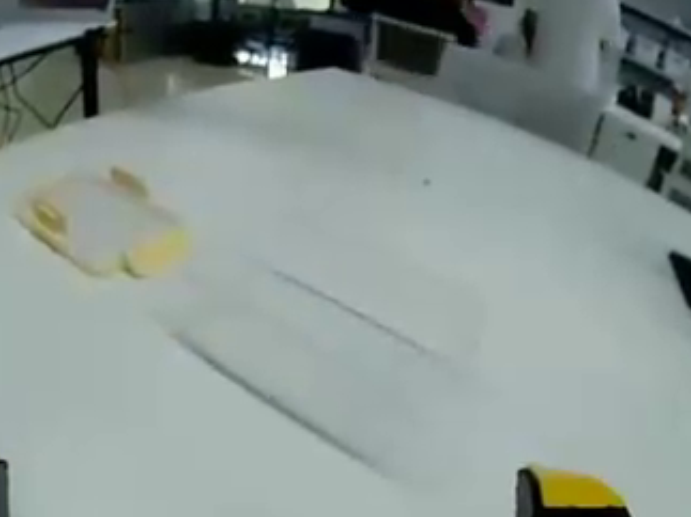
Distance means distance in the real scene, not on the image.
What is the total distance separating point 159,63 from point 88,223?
16.170ft

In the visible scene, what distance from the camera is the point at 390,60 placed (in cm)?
207.8

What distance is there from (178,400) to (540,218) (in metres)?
0.511

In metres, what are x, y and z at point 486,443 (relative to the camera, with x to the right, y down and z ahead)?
(0.094, 0.115, 0.263)

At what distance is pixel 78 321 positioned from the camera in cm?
27.3

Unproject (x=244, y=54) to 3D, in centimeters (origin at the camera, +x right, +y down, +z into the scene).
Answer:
(-105.7, -234.0, 469.4)

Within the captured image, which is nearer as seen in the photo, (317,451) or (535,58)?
(317,451)

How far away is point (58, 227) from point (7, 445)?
20.4 centimetres

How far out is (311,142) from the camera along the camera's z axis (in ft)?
2.093

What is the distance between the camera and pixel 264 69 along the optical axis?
174.12 inches

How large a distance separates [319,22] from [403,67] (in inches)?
115.64

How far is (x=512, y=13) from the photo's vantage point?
285.0 centimetres

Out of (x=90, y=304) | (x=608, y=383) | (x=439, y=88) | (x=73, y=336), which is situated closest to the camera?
(x=73, y=336)

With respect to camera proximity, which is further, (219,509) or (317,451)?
(317,451)

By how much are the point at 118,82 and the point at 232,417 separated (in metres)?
4.226

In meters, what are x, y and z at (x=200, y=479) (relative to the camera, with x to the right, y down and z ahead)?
(-0.071, 0.115, 0.205)

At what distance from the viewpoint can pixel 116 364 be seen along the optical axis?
9.94 inches

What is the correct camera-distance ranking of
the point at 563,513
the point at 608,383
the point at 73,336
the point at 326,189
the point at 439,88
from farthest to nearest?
1. the point at 439,88
2. the point at 326,189
3. the point at 608,383
4. the point at 73,336
5. the point at 563,513

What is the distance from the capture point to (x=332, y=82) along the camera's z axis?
3.438ft

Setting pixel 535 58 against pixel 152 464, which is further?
pixel 535 58

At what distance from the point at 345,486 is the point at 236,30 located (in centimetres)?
540.9

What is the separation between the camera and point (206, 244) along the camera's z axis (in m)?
0.380

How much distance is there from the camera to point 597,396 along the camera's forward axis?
0.315 m
